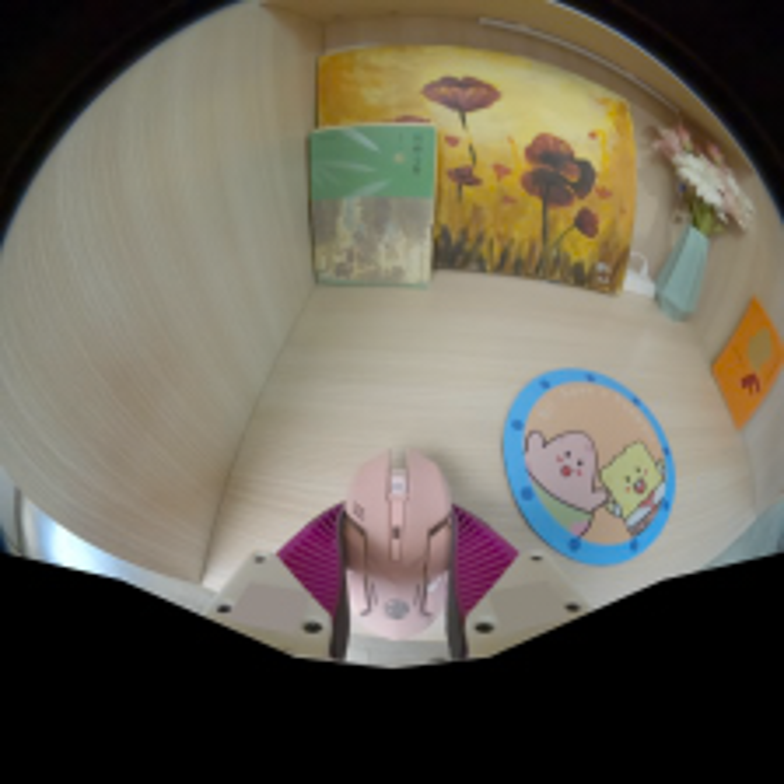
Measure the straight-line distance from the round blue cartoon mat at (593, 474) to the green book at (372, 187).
It's about 41.2 cm.
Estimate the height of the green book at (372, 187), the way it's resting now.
It stands 22.2 cm high.
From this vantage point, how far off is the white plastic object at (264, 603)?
About 6.9 cm from the camera.
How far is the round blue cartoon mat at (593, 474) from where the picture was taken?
About 22.7 cm.
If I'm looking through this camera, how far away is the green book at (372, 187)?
That's 33.2 cm.
